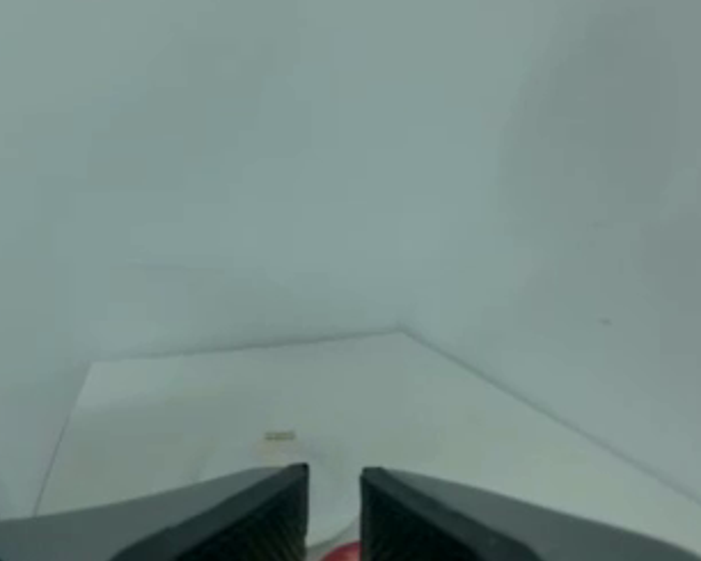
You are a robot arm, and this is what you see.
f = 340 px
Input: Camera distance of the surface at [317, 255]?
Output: 63 cm
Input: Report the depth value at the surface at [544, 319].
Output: 47 cm
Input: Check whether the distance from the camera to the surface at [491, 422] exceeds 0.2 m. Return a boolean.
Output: true
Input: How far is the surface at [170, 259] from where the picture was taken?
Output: 51 cm
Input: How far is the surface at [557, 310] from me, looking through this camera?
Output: 45 cm
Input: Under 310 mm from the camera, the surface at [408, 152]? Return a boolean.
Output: false
